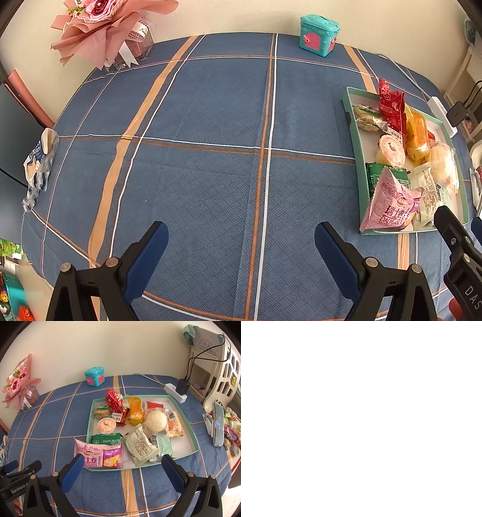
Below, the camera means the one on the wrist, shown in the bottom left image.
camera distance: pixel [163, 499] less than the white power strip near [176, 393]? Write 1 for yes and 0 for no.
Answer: 1
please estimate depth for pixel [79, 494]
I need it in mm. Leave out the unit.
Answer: 160
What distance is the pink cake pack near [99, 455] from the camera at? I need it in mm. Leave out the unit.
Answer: 162
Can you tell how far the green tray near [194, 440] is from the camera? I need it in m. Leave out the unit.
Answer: 0.208
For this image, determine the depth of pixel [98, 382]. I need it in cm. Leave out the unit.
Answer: 40.8
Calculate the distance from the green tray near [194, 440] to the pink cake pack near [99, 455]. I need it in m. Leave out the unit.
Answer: 0.257
